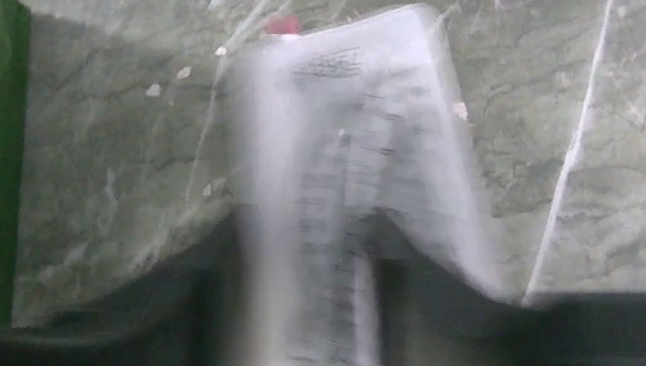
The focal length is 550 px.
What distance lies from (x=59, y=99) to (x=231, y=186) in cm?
6.2

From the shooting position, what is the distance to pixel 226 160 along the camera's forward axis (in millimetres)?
166

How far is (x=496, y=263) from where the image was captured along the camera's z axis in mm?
158

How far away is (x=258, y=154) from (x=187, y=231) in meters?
0.032

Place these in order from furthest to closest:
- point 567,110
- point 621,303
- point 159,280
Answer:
1. point 567,110
2. point 159,280
3. point 621,303

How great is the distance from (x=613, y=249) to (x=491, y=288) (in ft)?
0.119

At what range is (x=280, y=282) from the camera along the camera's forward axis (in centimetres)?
15.8

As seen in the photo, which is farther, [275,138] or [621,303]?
[275,138]

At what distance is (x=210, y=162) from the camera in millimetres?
167

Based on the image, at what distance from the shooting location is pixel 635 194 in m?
0.154

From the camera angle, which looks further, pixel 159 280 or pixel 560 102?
pixel 560 102

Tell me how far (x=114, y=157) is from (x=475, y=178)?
110mm

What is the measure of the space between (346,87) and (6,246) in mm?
113

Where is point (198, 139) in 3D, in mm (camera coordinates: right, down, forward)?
(-38, -13, 167)

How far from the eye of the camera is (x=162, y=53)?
6.65 inches

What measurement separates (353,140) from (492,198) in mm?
44

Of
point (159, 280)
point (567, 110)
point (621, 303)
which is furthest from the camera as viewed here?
point (567, 110)

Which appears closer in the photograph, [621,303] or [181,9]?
[621,303]

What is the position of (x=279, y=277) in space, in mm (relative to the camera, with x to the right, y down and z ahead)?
(-12, 27, 158)

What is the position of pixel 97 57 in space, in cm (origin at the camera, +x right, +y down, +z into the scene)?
(-7.1, -4.0, 17.1)

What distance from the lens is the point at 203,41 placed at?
0.550 feet

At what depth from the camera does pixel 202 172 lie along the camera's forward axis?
0.548ft

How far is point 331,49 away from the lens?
16.1 cm
